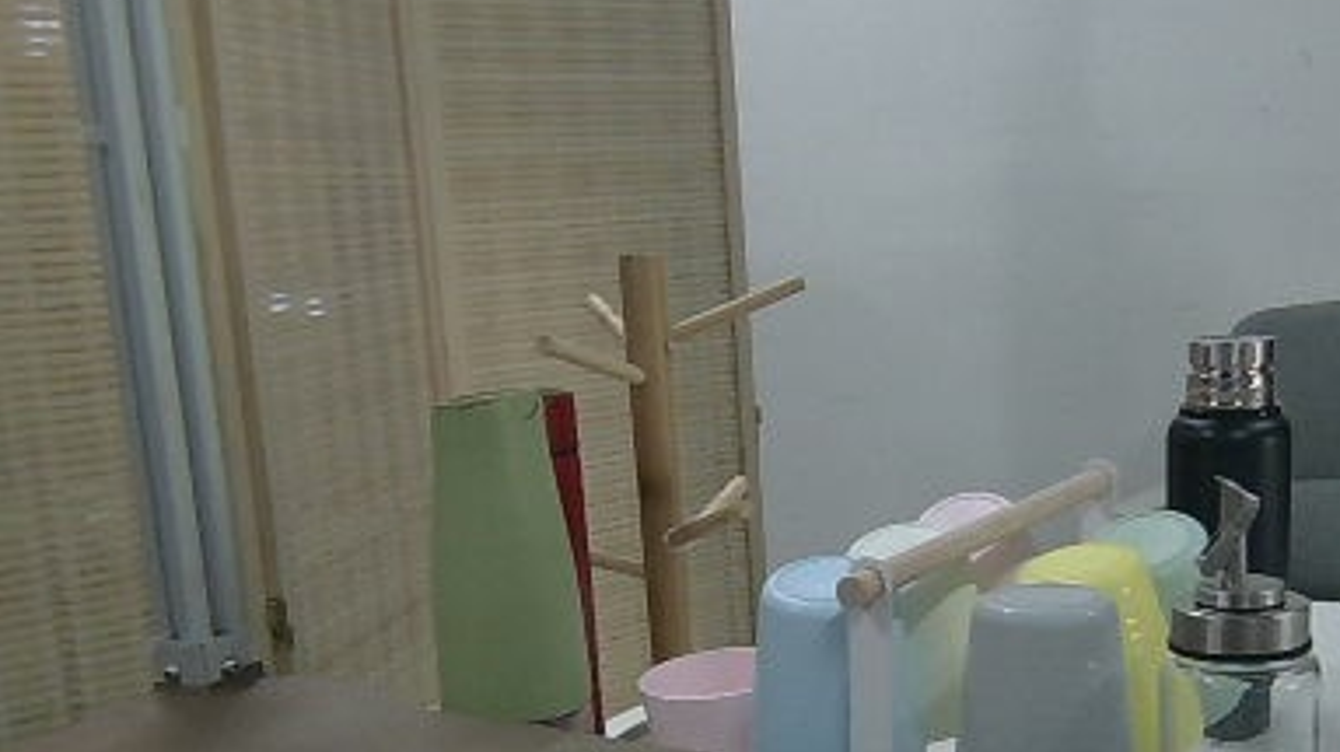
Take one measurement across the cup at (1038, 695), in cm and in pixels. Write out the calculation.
Real size ≈ 6.1 cm
Edges: (967, 687), (1127, 706)
Apparent size = √((1127 - 967)² + (706 - 687)²) = 161 px
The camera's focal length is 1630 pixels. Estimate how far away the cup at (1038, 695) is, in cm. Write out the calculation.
Distance = focal length · real size / apparent size = 1630 · 6.1 / 161 = 61.8 cm
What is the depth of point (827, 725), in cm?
66.3
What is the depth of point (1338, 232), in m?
2.332
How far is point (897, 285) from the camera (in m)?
2.693
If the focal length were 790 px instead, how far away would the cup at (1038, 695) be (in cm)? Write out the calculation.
Distance = focal length · real size / apparent size = 790 · 6.1 / 161 = 29.9 cm
